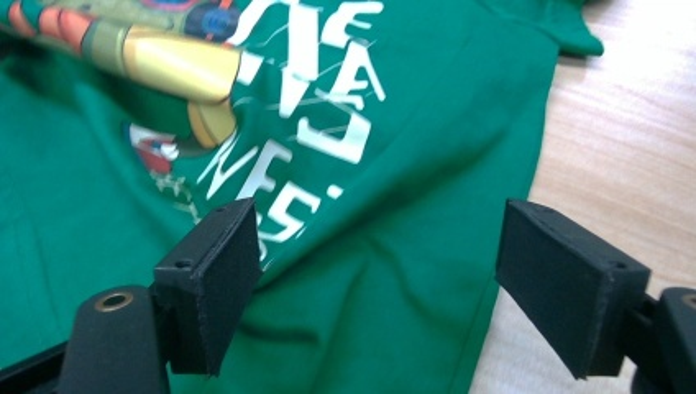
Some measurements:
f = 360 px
Input: Report the depth value at the shirt near (394, 247). Give it in cm.
Output: 11
Input: Of point (291, 240) and point (197, 169), which one is farther from the camera?
Output: point (197, 169)
Input: Is the camera closer to point (665, 102) than to point (319, 202)?
Output: Nope
Input: How far is the shirt near (394, 247) located from point (291, 240) (cm)?
Output: 3
Input: Does point (43, 302) appear deeper in the image than point (480, 73)?
Output: Nope
Input: Let me check the distance from point (665, 102) to point (338, 288). Give it in cm.
Output: 18
Input: If I'm looking through this camera, how far away is point (338, 288) (cm)?
Output: 10
